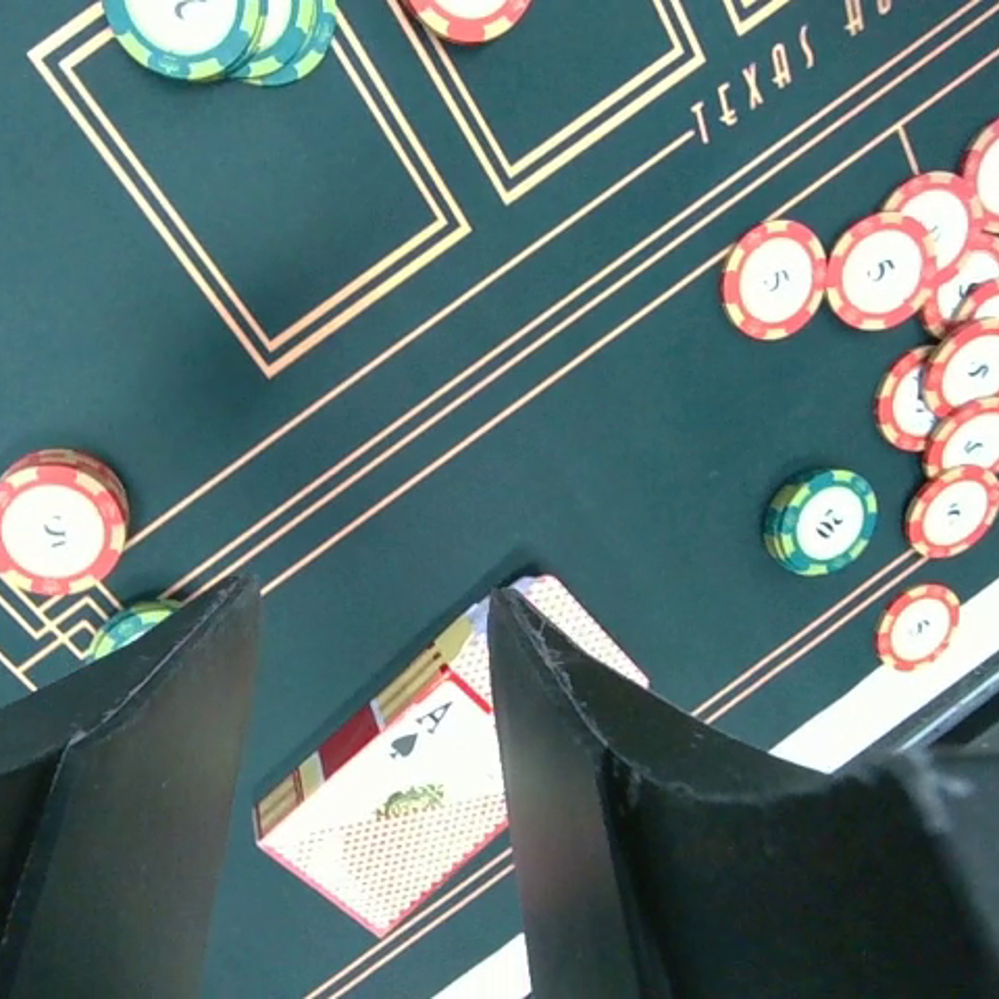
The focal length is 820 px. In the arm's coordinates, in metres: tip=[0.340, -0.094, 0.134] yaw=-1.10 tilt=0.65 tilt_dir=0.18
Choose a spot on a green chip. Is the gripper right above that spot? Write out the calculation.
Green chip: pixel (186, 40)
Going straight down, the gripper lands at: (305, 464)
Offset right in the image ≈ -0.030 m
Offset up in the image ≈ 0.117 m
Image right, in the arm's axes = (cos(yaw), sin(yaw)) = (cos(-1.10), sin(-1.10)) = (0.454, -0.891)
Image up, in the arm's axes = (-sin(yaw), cos(yaw)) = (0.891, 0.454)
Move = offset right × image right + offset up × image up = -0.030 × (0.454, -0.891) + 0.117 × (0.891, 0.454) = (0.091, 0.080) m
Goal = tip + move = (0.340, -0.094) + (0.091, 0.080) = (0.431, -0.014) m
Length of the move = √(0.091² + 0.080²) = 0.121 m
Lined up (within 0.02 m)? 0.121 ≥ 0.02, so no
